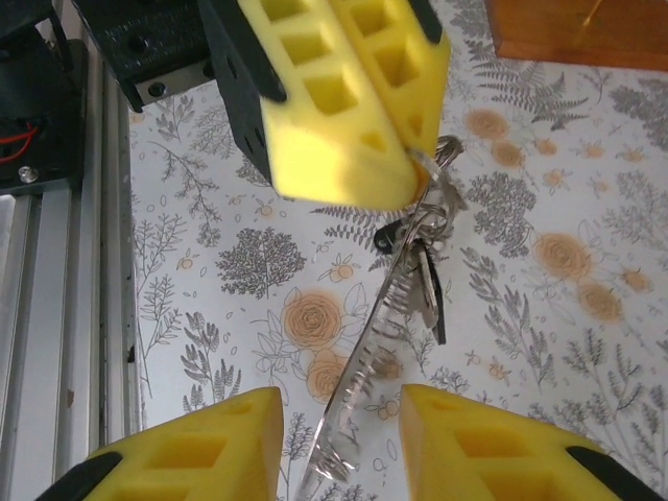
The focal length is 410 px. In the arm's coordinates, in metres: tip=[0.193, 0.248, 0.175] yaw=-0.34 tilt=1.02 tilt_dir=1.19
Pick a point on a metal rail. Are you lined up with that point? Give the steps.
Metal rail: at (74, 314)
Going straight down, the gripper lands at: (323, 471)
Offset right in the picture ≈ -0.168 m
Offset up in the picture ≈ 0.095 m
Picture right, in the arm's axes = (cos(yaw), sin(yaw)) = (cos(-0.34), sin(-0.34)) = (0.943, -0.333)
Picture up, in the arm's axes = (-sin(yaw), cos(yaw)) = (0.333, 0.943)
Move = offset right × picture right + offset up × picture up = -0.168 × (0.943, -0.333) + 0.095 × (0.333, 0.943) = (-0.127, 0.146) m
New position = tip + move = (0.193, 0.248) + (-0.127, 0.146) = (0.066, 0.394) m
Length of the move = √((-0.127)² + 0.146²) = 0.194 m
Lined up (within 0.02 m)? 0.194 ≥ 0.02, so no
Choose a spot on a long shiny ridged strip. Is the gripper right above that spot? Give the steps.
Long shiny ridged strip: at (366, 387)
Going straight down, the gripper lands at: (323, 471)
Offset right in the picture ≈ 0.026 m
Offset up in the picture ≈ 0.045 m
Picture right, in the arm's axes = (cos(yaw), sin(yaw)) = (cos(-0.34), sin(-0.34)) = (0.943, -0.333)
Picture up, in the arm's axes = (-sin(yaw), cos(yaw)) = (0.333, 0.943)
Move = offset right × picture right + offset up × picture up = 0.026 × (0.943, -0.333) + 0.045 × (0.333, 0.943) = (0.040, 0.034) m
New position = tip + move = (0.193, 0.248) + (0.040, 0.034) = (0.233, 0.282) m
Length of the move = √(0.040² + 0.034²) = 0.052 m
Lined up (within 0.02 m)? 0.052 ≥ 0.02, so no
